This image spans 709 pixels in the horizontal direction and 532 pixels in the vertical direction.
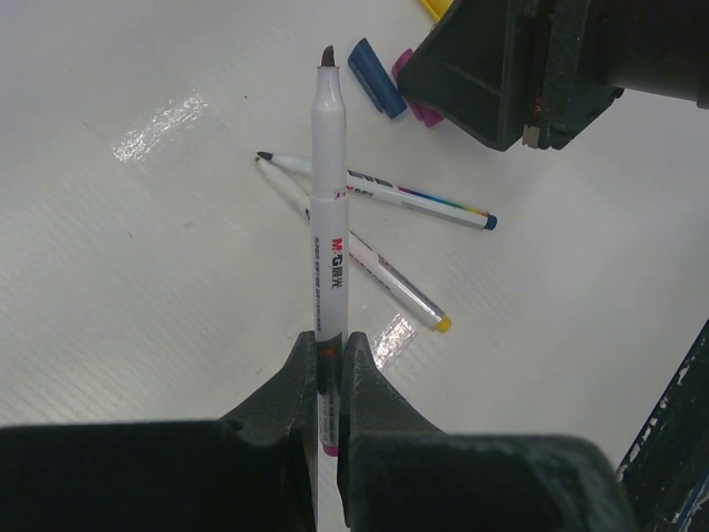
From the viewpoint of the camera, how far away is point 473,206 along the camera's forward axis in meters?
0.25

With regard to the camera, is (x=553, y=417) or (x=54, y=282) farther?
(x=553, y=417)

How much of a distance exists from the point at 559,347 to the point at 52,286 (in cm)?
26.8

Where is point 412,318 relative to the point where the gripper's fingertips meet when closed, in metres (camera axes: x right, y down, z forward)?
(0.036, 0.001, 0.081)

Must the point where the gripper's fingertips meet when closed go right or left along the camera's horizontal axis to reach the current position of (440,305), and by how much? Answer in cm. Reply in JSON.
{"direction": "right", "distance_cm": 5.2}

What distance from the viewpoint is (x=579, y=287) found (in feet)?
0.90

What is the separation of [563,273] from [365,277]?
134 millimetres

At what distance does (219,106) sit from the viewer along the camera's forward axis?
0.20 m

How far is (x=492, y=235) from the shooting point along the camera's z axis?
0.25 m

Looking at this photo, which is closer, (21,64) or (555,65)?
(555,65)

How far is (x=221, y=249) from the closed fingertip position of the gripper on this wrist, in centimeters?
8.1

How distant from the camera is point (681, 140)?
1.043ft

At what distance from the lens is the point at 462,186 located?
246mm

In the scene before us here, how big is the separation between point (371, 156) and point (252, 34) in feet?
0.27

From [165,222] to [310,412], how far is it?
0.14 m

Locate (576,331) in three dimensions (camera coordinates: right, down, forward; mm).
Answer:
(137, 39, 270)

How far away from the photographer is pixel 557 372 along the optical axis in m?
0.26

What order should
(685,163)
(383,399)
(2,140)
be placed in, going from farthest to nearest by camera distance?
1. (685,163)
2. (2,140)
3. (383,399)

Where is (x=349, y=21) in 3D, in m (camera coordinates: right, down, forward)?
(-0.006, -0.132, 0.227)

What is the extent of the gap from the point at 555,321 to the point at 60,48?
29.0cm

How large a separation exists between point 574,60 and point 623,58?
0.60 inches

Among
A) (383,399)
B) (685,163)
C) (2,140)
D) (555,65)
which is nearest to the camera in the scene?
(383,399)

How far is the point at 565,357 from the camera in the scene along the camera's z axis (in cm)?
26.6

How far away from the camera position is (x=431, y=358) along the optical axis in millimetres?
232

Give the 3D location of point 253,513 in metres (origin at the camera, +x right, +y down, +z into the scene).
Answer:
(-0.012, 0.028, 0.048)

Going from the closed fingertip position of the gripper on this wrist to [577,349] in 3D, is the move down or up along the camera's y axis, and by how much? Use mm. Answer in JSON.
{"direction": "down", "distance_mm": 26}
